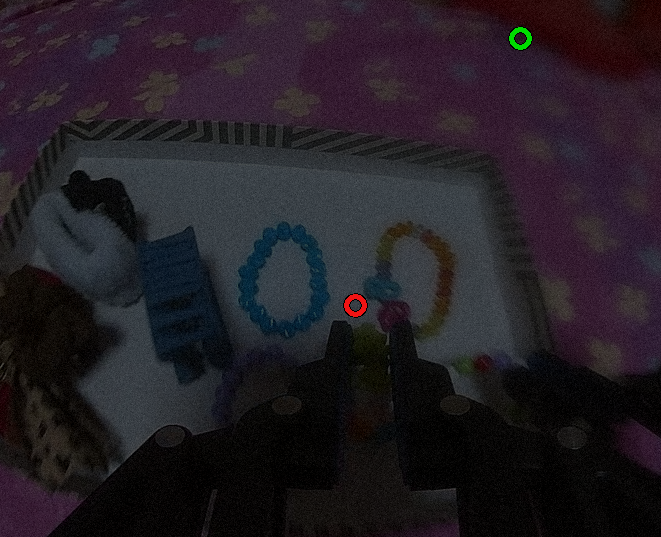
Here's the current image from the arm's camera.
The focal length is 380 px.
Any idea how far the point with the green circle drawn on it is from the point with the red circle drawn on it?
544 millimeters

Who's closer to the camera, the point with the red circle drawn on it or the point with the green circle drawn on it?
The point with the red circle drawn on it

